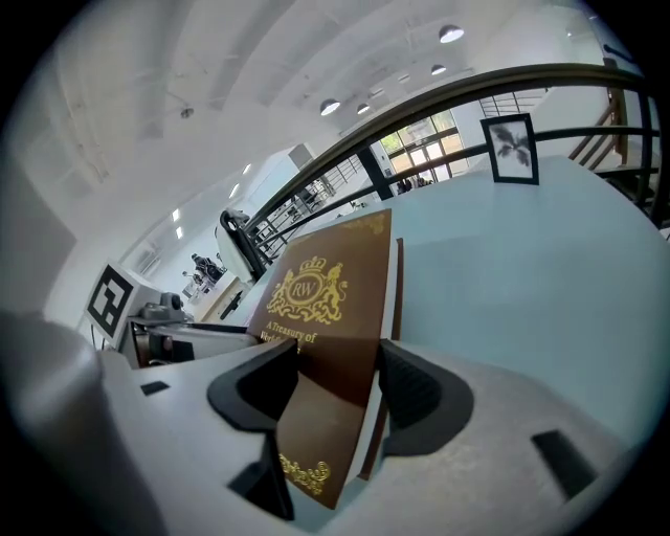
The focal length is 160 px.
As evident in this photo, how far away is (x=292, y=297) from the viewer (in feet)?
0.46

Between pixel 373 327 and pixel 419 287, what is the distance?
0.518ft

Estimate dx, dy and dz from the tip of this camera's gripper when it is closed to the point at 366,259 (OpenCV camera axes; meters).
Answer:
(0.031, -0.056, 0.022)

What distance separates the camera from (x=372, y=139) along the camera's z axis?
1.617ft

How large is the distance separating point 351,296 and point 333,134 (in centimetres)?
696.0

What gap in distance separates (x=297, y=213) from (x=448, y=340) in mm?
4833

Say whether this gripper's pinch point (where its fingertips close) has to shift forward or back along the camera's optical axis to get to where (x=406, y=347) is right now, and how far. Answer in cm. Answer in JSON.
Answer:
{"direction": "back", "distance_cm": 2.1}

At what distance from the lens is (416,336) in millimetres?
175

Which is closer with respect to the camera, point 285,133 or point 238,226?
point 238,226

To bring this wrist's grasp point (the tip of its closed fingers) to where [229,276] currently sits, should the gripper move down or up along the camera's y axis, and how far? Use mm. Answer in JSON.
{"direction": "down", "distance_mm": 89}

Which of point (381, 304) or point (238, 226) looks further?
point (238, 226)

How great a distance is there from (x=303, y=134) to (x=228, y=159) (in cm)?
251.4

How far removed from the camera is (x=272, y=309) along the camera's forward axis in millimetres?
145

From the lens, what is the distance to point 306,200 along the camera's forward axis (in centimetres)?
460.3

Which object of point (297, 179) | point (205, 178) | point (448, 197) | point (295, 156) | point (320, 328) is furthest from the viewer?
point (295, 156)

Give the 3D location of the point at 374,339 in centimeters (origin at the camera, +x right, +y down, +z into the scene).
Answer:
(2.4, 5.2, 9.8)

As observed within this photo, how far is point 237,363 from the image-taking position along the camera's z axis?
0.204 feet

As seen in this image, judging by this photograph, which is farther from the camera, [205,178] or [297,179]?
[205,178]

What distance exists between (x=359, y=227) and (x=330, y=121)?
6.93 m

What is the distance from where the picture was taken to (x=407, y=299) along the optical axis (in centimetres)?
22.1

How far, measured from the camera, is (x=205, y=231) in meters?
4.60

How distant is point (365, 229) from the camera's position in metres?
0.14

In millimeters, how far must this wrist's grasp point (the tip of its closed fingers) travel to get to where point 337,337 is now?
7

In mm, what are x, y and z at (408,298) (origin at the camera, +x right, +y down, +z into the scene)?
(106, 54, 222)

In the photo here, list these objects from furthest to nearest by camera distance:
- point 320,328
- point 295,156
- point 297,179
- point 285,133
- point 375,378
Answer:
point 295,156 → point 285,133 → point 297,179 → point 320,328 → point 375,378

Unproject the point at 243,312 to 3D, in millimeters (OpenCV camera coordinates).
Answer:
(-372, 197, 554)

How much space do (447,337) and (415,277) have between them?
0.358ft
